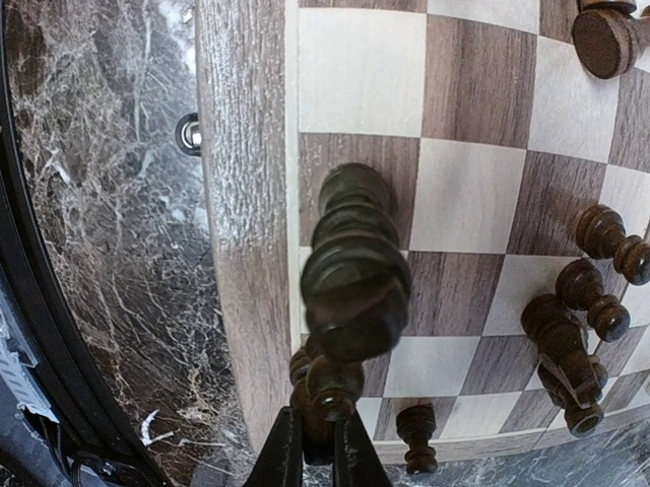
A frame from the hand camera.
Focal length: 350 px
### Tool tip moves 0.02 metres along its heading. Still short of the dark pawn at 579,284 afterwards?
no

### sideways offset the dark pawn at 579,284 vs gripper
right 7.9 centimetres

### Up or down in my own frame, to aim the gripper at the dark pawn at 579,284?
up

